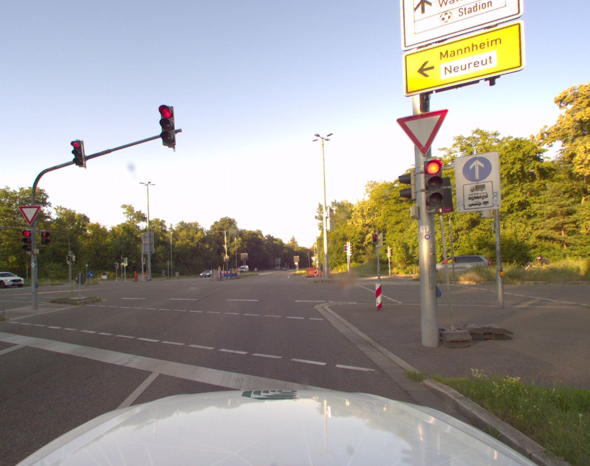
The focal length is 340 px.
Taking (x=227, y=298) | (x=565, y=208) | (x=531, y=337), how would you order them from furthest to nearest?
(x=565, y=208)
(x=227, y=298)
(x=531, y=337)

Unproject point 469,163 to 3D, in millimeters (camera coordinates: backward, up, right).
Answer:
(-5847, 1070, 2776)

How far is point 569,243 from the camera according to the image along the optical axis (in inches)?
1566

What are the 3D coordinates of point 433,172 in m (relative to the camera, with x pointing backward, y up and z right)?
(-6.04, 0.99, 2.29)

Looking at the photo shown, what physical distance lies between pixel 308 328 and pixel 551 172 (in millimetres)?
48013

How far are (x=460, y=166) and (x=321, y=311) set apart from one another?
595cm

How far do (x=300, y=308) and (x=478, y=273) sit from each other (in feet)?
39.1

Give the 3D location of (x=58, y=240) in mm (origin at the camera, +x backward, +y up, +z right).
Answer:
(-68741, -1487, -51636)

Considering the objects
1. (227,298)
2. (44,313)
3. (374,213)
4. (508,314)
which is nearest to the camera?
(508,314)

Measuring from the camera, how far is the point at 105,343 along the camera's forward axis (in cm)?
629

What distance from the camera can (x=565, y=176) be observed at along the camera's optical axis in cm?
4673

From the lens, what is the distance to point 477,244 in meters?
39.6

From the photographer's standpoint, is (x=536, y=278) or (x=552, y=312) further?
(x=536, y=278)

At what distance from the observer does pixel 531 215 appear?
46.6m

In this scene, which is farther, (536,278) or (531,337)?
(536,278)

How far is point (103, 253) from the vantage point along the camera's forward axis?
63921 millimetres

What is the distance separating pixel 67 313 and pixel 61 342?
5.64m

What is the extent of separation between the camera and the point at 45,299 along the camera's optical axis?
16.5 metres

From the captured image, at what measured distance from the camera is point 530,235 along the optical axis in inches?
1508

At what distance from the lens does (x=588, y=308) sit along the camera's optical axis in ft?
32.2

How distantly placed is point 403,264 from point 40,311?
51.0 metres

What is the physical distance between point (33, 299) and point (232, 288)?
11.0 meters

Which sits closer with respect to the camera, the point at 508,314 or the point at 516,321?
the point at 516,321
